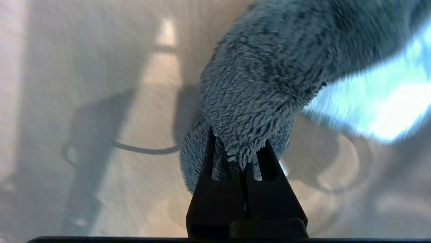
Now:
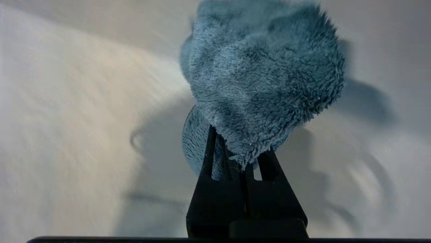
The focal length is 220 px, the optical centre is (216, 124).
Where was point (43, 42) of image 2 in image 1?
out of view
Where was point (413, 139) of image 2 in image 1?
out of view
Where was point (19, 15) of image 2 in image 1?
out of view
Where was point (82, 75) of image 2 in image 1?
out of view
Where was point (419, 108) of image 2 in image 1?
out of view
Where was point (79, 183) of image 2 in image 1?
out of view
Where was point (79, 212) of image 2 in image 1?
out of view
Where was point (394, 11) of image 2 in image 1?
out of view
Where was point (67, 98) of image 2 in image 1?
out of view
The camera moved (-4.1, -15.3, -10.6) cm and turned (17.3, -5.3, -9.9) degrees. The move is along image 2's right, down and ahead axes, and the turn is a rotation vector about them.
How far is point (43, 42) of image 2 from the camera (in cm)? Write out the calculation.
In image 1: out of view, so can't triangulate
Depth ≈ 27.6 cm
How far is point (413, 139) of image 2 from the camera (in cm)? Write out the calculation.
In image 1: out of view, so can't triangulate
Depth ≈ 18.2 cm
